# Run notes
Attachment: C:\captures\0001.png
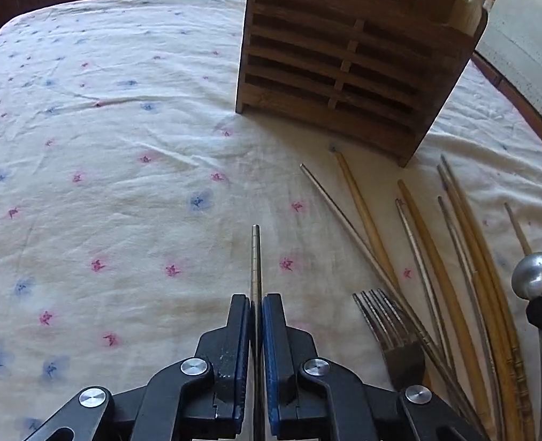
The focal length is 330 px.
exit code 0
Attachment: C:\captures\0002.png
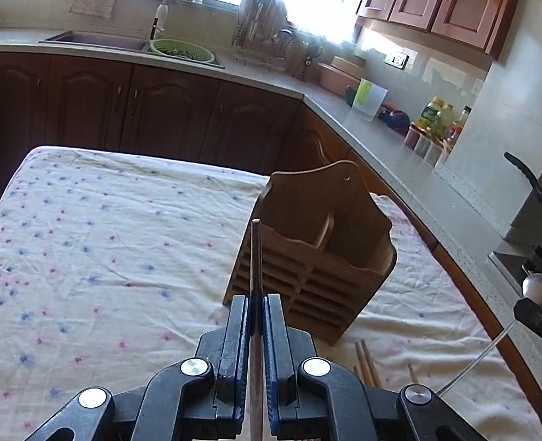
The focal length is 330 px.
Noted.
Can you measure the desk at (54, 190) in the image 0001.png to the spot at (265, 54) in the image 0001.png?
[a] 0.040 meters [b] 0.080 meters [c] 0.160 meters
c
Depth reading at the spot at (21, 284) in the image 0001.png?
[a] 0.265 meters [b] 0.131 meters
b
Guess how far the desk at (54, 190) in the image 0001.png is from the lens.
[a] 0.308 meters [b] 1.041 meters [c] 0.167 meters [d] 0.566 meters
c
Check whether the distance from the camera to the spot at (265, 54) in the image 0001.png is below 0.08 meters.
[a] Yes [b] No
b
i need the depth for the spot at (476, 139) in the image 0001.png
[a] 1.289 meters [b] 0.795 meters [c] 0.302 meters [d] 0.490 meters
c
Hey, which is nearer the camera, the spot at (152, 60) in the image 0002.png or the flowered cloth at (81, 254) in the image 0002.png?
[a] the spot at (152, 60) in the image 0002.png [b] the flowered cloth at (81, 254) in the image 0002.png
b
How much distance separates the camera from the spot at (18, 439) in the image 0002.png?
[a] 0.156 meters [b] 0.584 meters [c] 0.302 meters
a
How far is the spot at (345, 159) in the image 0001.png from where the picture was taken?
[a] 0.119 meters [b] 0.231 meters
b
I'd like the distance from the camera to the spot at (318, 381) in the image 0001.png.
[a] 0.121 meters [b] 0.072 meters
b
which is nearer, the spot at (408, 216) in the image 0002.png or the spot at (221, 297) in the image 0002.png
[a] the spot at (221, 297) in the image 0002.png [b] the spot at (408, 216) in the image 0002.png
a
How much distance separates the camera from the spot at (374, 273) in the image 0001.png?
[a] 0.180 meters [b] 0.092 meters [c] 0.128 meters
a
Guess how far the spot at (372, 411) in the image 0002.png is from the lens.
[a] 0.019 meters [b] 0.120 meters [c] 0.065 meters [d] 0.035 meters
c
